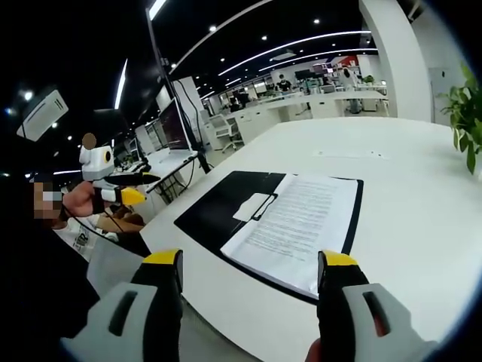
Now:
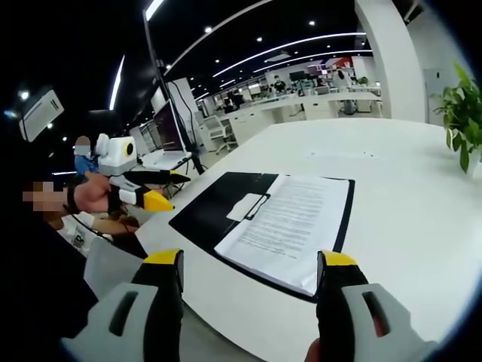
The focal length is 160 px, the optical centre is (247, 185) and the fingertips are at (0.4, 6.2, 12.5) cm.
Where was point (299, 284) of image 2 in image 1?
[307, 288]
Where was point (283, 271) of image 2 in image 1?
[290, 273]
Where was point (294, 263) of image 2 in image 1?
[302, 265]
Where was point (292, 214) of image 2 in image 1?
[300, 215]
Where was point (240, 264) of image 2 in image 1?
[246, 265]
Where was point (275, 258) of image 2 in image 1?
[282, 260]
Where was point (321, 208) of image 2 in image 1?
[330, 209]
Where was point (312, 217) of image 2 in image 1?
[320, 218]
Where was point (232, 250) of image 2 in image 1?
[238, 251]
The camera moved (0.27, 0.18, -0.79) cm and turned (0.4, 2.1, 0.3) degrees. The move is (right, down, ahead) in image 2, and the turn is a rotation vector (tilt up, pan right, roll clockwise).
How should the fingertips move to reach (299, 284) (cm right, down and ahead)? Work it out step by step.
Match in image 1: (307, 288)
Lens distortion: too large to triangulate
Estimated depth ~ 19.3 cm
Right of the camera ~ 7.7 cm
Down from the camera ~ 14.7 cm
Offset = (right, down, depth) - fingertips = (7.7, 14.7, 19.3) - (0.4, 6.2, 12.5) = (7.3, 8.5, 6.8) cm
Between the fingers? no
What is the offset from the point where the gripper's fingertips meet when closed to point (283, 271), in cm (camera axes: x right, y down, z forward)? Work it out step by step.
Match in image 1: (290, 273)
Lens distortion: too large to triangulate
Estimated depth ~ 22.2 cm
Right of the camera ~ 5.8 cm
Down from the camera ~ 13.6 cm
Offset = (right, down, depth) - fingertips = (5.8, 13.6, 22.2) - (0.4, 6.2, 12.5) = (5.4, 7.4, 9.7) cm
Between the fingers? no
